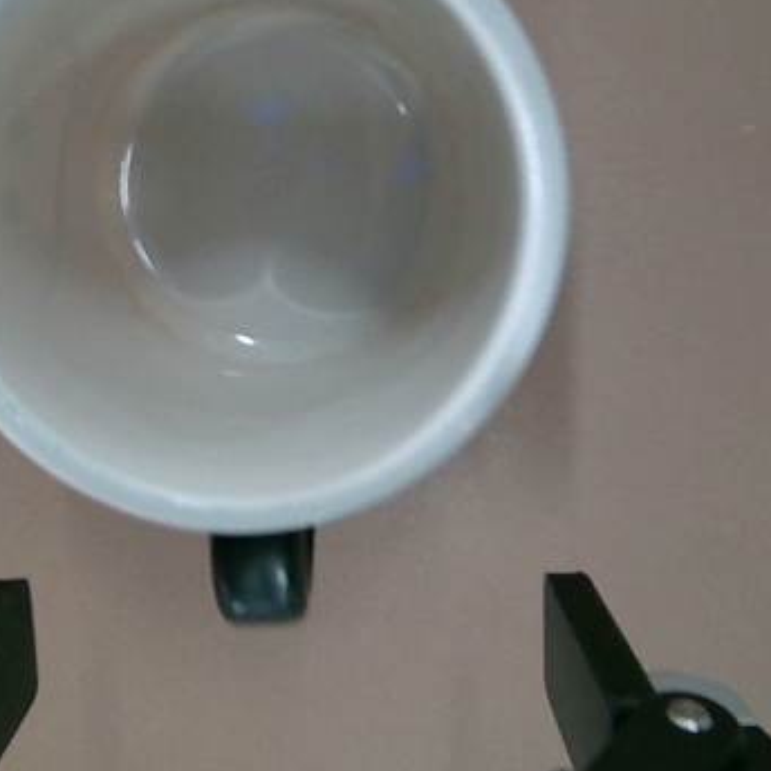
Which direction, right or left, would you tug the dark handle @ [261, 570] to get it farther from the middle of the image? Left.
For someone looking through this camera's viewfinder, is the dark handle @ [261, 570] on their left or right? Left.
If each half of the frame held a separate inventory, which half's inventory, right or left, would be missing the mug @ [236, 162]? Right.
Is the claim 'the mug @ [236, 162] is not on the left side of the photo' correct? No.
